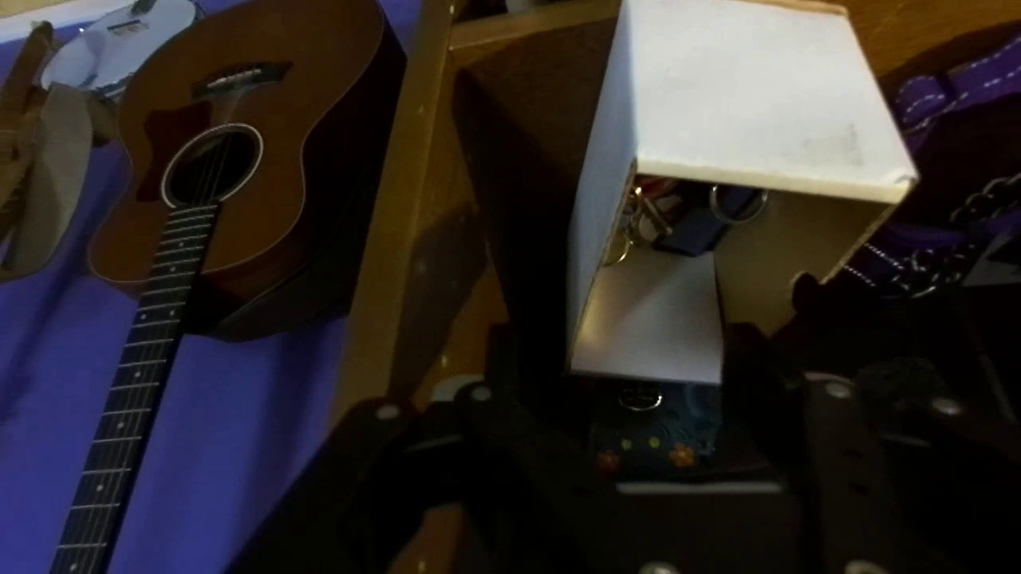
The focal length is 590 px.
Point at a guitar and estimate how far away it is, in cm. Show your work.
Position in the image: (260, 100)
Edges: (89, 258), (317, 310)
Size in the image = √((317 − 89)² + (310 − 258)²) = 234 px
True size ≈ 25.7 cm
Depth = focal length × true size / size in the image = 590 × 25.7 / 234 = 64.8 cm
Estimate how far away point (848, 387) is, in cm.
12.4
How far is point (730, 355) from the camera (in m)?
0.161
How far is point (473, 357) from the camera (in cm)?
23.1
